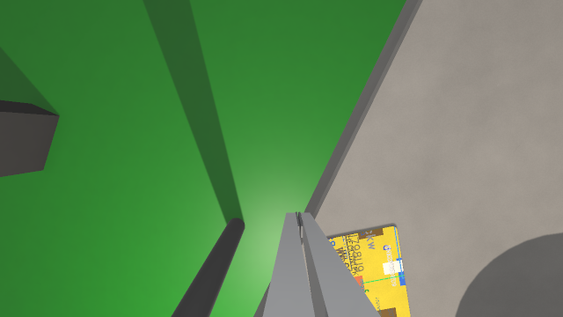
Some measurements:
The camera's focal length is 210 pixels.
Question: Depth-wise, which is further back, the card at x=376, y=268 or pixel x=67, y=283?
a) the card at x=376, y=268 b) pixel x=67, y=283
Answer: b)

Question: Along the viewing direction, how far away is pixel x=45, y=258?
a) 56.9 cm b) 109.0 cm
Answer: b)

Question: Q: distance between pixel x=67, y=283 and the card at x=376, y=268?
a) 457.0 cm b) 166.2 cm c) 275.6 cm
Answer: b)

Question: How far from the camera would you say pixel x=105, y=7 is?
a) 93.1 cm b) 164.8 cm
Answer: a)

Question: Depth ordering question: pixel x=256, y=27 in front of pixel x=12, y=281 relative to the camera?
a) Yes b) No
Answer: a)

